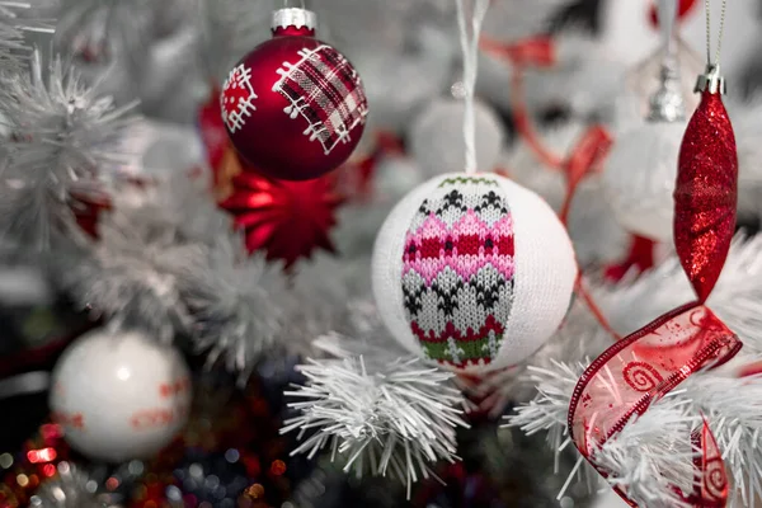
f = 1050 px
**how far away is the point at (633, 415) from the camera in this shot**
0.410 m.

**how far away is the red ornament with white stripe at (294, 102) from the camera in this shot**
0.431 m.

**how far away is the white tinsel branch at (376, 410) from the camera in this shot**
0.436 m.

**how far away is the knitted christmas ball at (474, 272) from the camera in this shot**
0.427 m.

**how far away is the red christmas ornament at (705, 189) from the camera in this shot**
0.429 m.

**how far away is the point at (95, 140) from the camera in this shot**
0.490 m.

